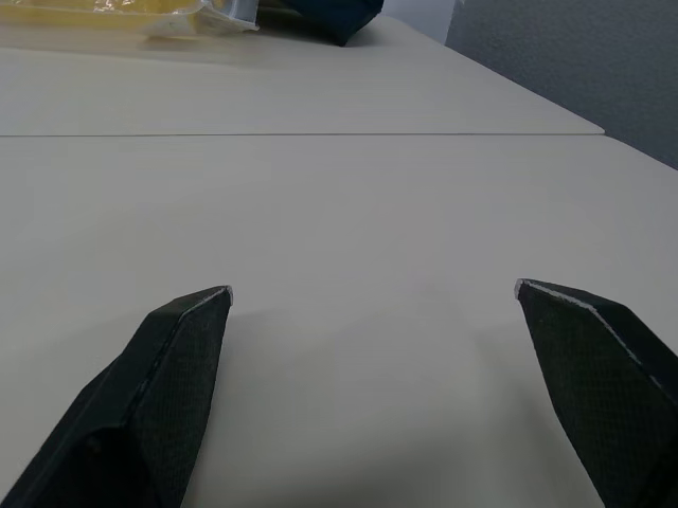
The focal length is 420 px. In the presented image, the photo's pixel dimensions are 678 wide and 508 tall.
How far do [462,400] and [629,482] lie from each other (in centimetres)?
4.1

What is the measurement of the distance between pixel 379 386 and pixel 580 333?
4.8cm

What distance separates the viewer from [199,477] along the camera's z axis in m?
0.081

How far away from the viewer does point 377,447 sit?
0.300 ft

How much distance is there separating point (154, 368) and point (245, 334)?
0.153 feet

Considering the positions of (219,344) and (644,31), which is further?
(644,31)

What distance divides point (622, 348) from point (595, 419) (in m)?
0.015

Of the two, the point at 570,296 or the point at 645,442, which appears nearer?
the point at 645,442

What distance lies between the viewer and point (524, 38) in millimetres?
521

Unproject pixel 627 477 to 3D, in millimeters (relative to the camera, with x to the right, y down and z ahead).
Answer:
(45, 35, 64)

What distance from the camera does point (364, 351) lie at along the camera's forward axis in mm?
111

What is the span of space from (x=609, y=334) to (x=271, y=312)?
81 millimetres

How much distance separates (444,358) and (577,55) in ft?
1.702

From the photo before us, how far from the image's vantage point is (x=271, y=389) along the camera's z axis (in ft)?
0.324

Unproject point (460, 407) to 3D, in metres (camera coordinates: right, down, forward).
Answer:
(0.029, 0.037, 0.100)

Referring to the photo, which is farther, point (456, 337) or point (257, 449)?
point (456, 337)

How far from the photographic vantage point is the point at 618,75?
1.483 ft

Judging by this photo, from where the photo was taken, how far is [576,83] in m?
0.487

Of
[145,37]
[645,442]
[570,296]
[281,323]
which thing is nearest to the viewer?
[645,442]

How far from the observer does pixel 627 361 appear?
0.211 feet

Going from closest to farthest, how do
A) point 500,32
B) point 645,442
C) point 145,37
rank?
point 645,442, point 145,37, point 500,32

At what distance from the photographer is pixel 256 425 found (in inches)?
3.60

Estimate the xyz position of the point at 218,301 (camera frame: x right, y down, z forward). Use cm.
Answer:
(-2.7, 1.0, 9.1)
